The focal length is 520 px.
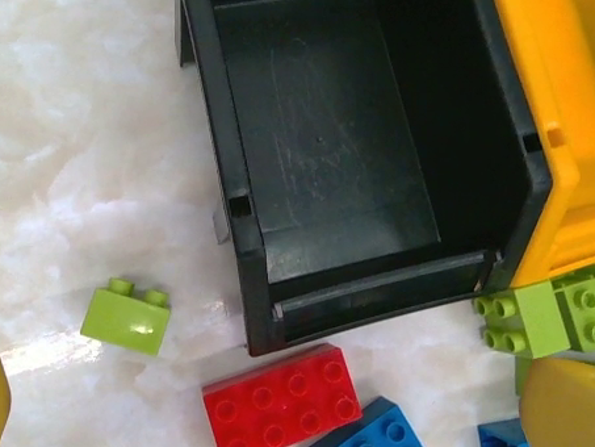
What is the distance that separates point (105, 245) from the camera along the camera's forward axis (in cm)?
23.5

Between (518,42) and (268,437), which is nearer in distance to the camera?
(518,42)

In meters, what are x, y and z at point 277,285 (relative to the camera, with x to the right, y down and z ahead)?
(-0.010, 0.029, 0.243)

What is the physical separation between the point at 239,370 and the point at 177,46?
0.509 ft

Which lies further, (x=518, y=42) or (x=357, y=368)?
(x=357, y=368)

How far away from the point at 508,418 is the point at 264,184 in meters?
0.166

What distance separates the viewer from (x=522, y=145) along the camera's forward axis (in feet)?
0.634

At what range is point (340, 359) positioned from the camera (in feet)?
0.766

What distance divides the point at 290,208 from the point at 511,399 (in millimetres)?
145

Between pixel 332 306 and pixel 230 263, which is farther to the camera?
pixel 230 263

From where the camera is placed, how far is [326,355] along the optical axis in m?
0.232

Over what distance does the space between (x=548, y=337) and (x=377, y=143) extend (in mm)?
118

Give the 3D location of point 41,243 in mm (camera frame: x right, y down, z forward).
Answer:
(-117, 9, 229)

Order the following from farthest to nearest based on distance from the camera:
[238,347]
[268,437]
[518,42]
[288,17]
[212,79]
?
[288,17] > [238,347] > [268,437] > [518,42] > [212,79]

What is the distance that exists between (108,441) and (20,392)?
0.144 feet

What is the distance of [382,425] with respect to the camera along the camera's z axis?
0.233 metres

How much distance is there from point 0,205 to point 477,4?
0.221m

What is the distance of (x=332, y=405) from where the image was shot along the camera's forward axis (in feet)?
0.749

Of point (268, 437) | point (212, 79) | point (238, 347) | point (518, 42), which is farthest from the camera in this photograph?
point (238, 347)

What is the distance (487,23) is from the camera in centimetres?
19.8

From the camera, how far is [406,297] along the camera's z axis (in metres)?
0.224

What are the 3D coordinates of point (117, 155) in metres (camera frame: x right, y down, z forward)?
(-0.086, -0.032, 0.241)

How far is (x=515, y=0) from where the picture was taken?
0.199 m
